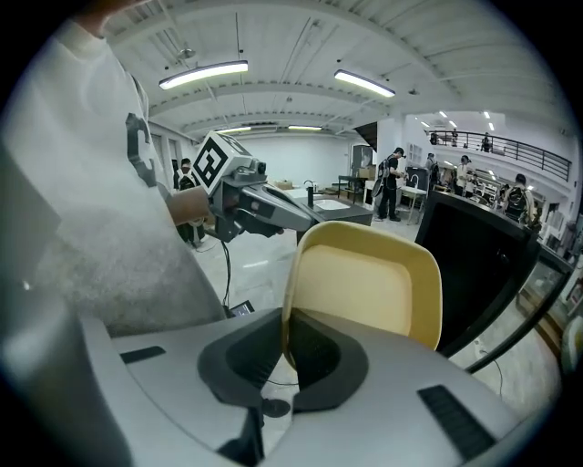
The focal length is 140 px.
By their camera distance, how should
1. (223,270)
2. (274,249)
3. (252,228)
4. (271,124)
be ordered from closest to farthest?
(252,228)
(223,270)
(274,249)
(271,124)

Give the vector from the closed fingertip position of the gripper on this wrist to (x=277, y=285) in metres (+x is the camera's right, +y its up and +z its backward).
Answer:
(-0.124, -0.455, -1.342)

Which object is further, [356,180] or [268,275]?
[356,180]

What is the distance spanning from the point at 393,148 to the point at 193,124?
19.359ft

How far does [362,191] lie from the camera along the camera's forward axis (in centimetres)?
429.0

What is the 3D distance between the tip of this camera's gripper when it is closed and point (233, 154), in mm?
191

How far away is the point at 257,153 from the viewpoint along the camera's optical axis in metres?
4.636

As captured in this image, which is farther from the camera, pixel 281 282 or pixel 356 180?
pixel 356 180

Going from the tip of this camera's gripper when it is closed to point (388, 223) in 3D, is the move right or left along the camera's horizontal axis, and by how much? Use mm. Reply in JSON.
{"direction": "right", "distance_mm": 2346}

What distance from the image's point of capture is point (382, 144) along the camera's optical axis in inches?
122.50

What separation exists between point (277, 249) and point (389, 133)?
4334 mm

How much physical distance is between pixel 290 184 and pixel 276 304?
4.860 m

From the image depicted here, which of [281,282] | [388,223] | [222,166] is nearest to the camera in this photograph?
[222,166]

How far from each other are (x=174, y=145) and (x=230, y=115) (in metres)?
2.024

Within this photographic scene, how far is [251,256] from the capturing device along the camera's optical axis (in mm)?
1939

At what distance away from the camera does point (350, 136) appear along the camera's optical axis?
15.463 feet

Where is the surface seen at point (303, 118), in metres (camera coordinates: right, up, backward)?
(0.456, 3.821, -3.552)

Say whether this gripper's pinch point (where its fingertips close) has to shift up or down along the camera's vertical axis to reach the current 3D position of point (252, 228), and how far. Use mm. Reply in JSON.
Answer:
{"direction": "up", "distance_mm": 71}

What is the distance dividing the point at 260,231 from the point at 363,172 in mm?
5018

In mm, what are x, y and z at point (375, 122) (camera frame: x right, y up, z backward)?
(2712, 3634, -3147)

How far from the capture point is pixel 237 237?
2513mm

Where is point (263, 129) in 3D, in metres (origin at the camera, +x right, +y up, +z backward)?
(-0.924, 3.888, -4.158)

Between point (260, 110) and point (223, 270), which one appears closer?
point (223, 270)

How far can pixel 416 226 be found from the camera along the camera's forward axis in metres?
2.660

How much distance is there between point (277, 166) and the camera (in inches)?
194.63

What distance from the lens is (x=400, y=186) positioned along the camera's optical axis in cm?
269.0

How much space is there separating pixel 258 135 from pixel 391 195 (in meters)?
4.736
